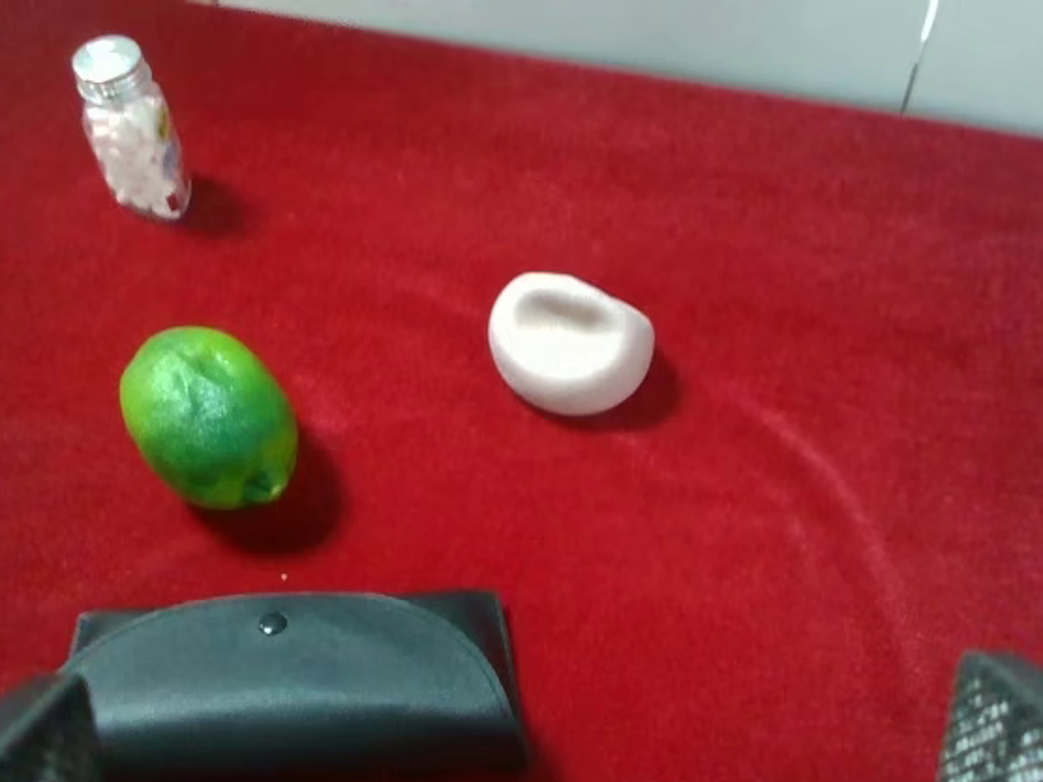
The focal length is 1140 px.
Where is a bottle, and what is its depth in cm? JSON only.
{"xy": [128, 120], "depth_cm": 53.0}
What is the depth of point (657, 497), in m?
0.47
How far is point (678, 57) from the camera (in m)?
0.64
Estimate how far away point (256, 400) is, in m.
0.44
